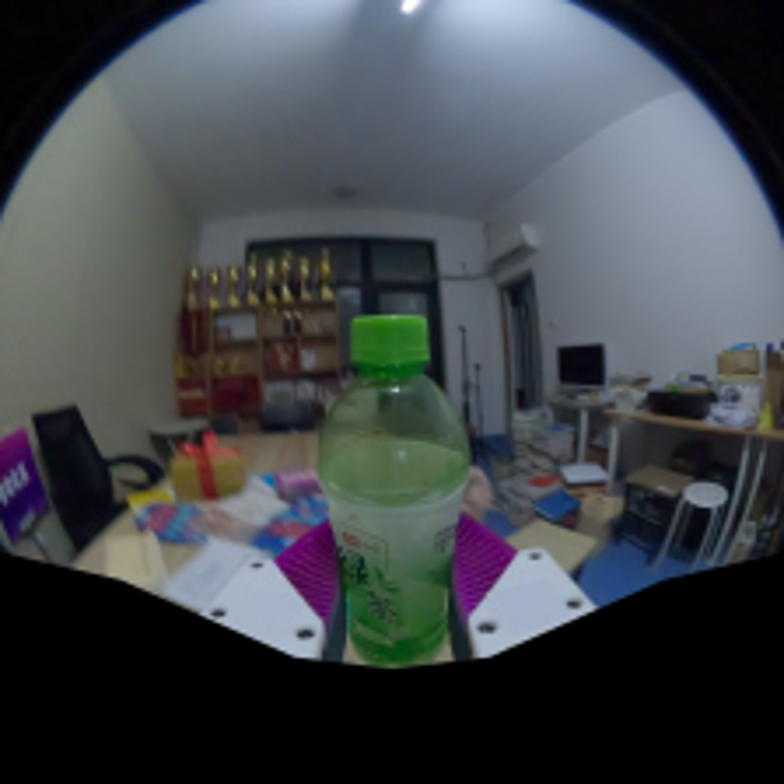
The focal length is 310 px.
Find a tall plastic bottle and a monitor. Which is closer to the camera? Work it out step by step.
Tall plastic bottle: pixel (393, 449), depth ≈ 8.5 cm
Monitor: pixel (579, 365), depth ≈ 221.8 cm
Compare the depths: 8.5 < 221.8
Closer: tall plastic bottle
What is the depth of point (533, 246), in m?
2.607
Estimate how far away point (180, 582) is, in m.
0.272
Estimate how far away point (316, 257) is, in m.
3.086
